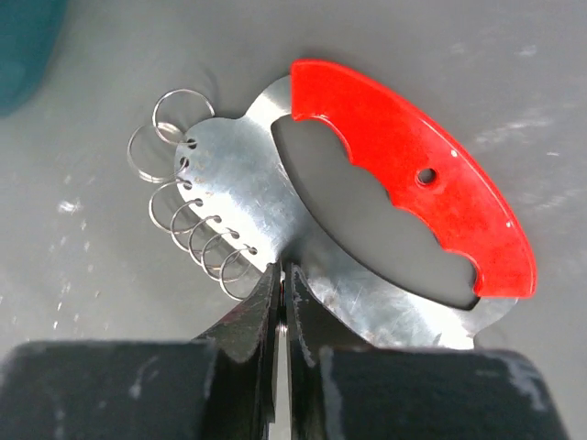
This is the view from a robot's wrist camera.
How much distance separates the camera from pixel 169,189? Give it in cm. ~15.5 cm
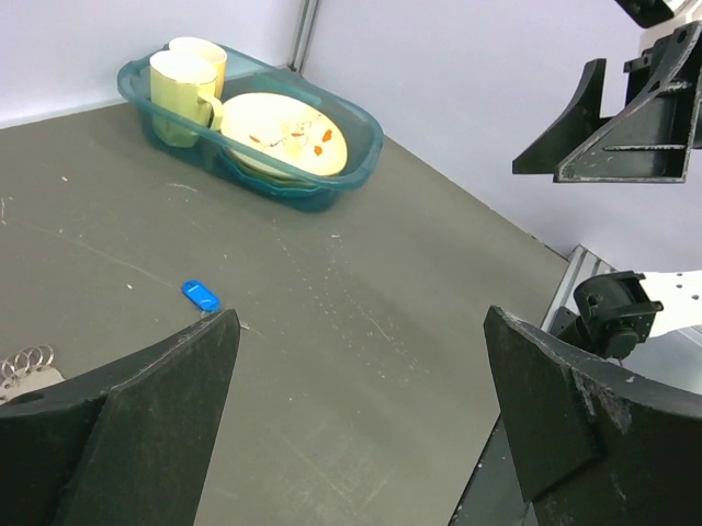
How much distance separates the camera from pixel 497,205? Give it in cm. ~86.0 cm
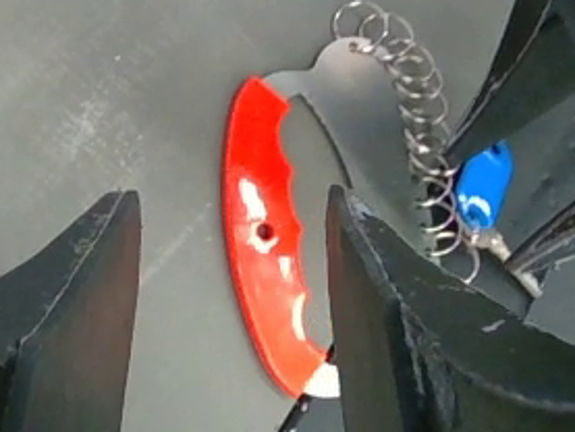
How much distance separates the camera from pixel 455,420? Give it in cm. ~6.5 cm
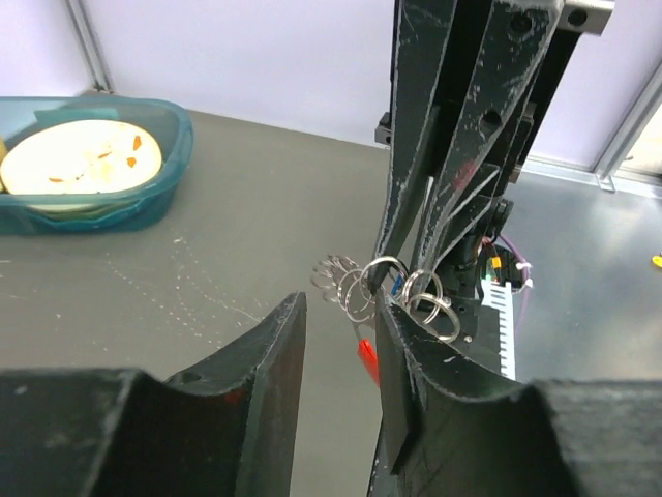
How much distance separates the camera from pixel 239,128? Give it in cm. ~75.2 cm
